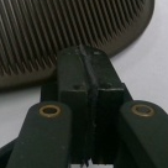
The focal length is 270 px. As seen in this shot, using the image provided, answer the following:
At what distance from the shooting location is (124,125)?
0.070 meters

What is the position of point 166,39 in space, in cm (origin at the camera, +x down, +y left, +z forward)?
(-2.3, -4.0, 13.7)

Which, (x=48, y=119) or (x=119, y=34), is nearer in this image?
(x=48, y=119)

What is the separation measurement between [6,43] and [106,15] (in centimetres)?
4.3

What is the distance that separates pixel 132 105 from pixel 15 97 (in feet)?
0.144

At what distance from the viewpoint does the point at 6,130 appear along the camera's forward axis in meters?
0.102

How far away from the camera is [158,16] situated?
0.138m

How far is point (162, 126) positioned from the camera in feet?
0.218

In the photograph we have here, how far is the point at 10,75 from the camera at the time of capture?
0.094 meters

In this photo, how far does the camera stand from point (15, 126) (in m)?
0.103

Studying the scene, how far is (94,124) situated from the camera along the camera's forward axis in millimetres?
79

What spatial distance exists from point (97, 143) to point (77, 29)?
4.7cm

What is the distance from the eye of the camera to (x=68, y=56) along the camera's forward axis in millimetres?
94

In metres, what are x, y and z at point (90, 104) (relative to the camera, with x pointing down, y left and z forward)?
(0.006, -0.002, 0.078)

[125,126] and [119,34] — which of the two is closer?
[125,126]

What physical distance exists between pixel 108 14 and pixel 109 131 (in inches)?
2.15

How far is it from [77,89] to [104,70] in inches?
0.56

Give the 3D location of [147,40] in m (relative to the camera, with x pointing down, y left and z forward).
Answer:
(-0.021, -0.030, 0.133)

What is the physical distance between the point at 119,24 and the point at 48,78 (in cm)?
4.0

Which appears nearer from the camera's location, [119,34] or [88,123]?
[88,123]

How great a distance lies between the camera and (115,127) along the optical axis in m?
0.080
